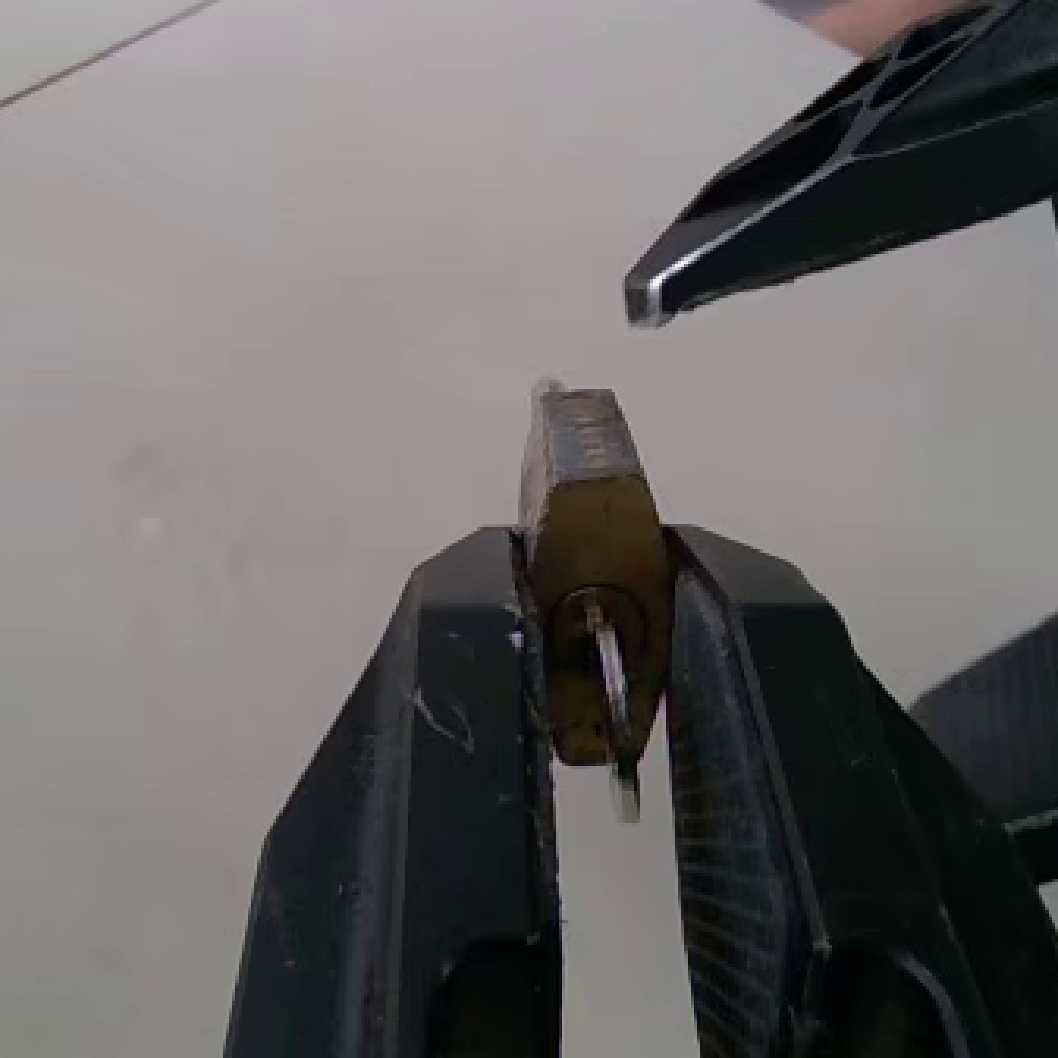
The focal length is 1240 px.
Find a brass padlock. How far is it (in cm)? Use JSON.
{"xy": [588, 541], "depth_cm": 9.3}
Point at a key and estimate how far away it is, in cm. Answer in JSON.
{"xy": [613, 679], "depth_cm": 9.3}
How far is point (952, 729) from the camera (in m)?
0.128
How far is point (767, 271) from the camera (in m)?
0.107
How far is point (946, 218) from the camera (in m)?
0.110
